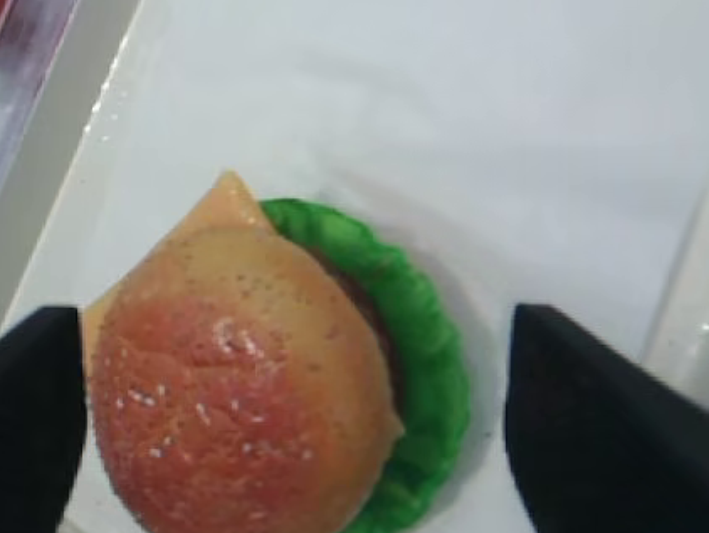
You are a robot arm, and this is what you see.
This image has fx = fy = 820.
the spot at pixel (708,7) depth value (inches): 10
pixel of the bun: (242,394)
